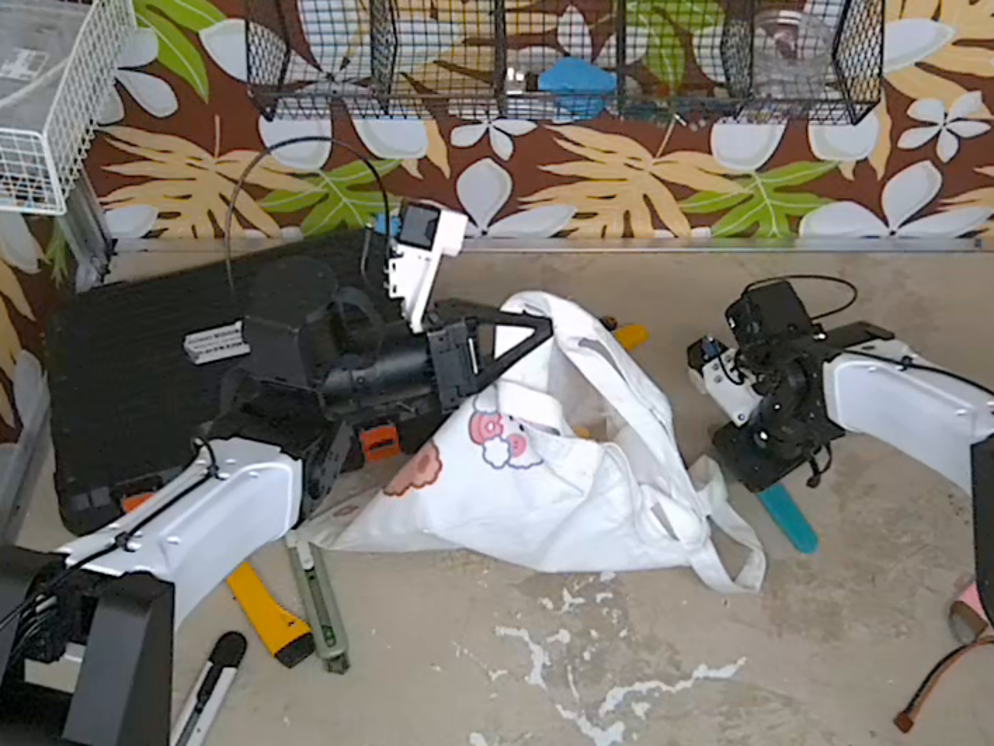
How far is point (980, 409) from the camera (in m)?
0.629
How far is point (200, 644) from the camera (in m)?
0.925
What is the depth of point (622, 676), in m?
0.907
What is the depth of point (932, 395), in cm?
66.4
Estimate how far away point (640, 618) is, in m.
0.940
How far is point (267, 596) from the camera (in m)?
0.940
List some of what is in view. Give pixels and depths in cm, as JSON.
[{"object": "red black cable", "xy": [942, 665], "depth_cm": 91.0}]
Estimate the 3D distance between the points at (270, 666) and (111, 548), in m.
0.427
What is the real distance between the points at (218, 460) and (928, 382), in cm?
46.0
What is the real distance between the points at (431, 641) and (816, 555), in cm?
37.6
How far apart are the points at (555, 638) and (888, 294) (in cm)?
57.3
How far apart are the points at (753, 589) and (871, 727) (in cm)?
14.9
